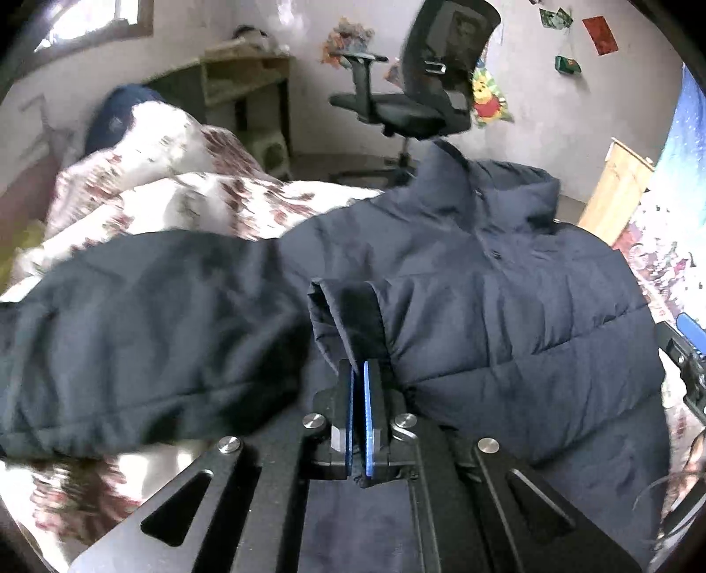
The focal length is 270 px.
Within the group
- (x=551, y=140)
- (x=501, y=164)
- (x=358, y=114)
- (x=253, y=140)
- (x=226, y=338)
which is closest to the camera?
(x=226, y=338)

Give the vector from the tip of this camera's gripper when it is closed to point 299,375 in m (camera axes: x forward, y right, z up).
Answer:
(0.055, -0.038, -0.022)

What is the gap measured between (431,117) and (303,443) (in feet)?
3.149

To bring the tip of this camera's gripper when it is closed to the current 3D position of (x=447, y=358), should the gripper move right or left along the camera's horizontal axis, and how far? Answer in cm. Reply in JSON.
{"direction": "right", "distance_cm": 5.7}

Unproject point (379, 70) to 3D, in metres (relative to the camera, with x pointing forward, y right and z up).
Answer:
(1.186, 0.152, 1.340)

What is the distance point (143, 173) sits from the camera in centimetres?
28.1

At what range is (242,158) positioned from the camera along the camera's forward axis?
422mm

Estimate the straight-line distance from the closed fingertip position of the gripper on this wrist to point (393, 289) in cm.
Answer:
6.9

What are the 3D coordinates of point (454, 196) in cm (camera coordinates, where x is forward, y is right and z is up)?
(30.1, 12.4, 12.3)

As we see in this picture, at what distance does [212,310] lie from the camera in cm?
16.1

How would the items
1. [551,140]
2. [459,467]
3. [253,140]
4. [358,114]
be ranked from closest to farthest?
[459,467]
[358,114]
[253,140]
[551,140]

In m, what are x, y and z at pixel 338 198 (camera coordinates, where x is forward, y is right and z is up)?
(0.383, -0.023, 0.145)

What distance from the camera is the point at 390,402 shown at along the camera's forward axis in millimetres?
86

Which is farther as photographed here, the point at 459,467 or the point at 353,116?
the point at 353,116

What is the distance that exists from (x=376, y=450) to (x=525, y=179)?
1.357ft

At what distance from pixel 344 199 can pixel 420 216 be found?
13.2 cm

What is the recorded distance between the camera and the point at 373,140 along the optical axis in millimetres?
1555

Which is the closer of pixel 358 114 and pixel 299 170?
pixel 358 114

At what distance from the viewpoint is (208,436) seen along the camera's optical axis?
125 millimetres

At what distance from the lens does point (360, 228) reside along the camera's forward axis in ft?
0.951

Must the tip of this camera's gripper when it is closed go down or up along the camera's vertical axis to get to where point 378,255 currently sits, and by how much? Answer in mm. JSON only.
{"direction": "up", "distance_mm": 75}

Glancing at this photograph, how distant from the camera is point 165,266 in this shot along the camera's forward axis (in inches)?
6.37

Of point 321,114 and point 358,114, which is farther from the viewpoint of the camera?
point 321,114

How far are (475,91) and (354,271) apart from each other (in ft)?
5.796

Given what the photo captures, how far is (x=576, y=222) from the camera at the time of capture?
4.646 ft

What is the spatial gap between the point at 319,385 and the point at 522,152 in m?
2.122

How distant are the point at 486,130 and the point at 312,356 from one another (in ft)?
6.297
